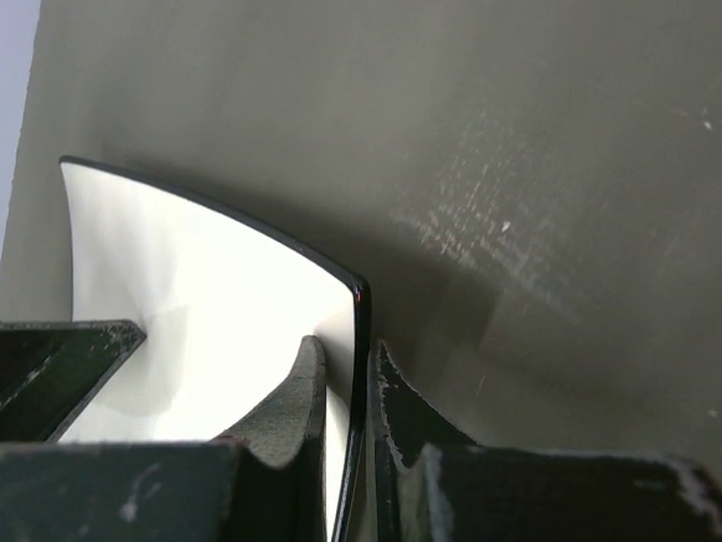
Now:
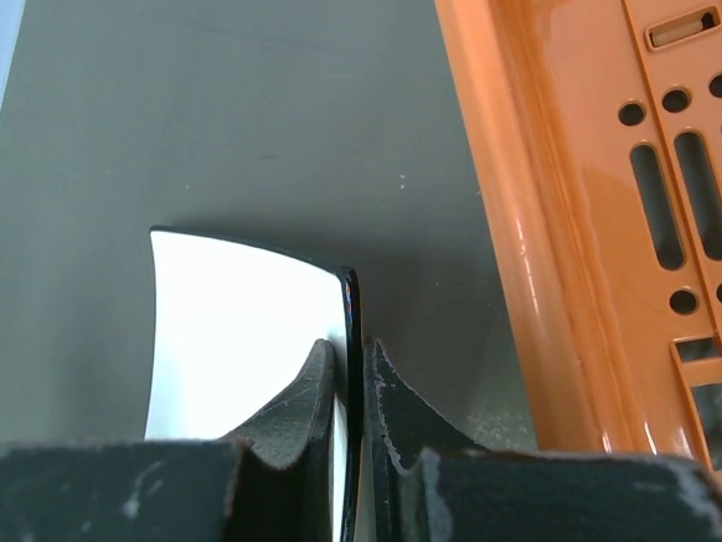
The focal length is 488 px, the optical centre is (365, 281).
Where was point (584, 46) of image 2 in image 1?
out of view
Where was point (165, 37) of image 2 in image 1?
out of view
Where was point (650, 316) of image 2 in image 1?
out of view
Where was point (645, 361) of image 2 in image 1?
out of view
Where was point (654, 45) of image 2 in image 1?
out of view
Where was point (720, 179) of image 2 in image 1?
out of view
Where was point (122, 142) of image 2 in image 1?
out of view
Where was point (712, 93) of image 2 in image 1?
out of view
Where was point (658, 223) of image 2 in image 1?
out of view
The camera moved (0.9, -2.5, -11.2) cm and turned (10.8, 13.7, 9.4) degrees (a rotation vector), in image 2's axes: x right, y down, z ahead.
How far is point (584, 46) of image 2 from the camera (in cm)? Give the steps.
In image 1: out of view, so can't triangulate
Depth: about 19.2 cm
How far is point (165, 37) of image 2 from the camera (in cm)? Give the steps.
In image 1: out of view, so can't triangulate
Depth: about 31.1 cm
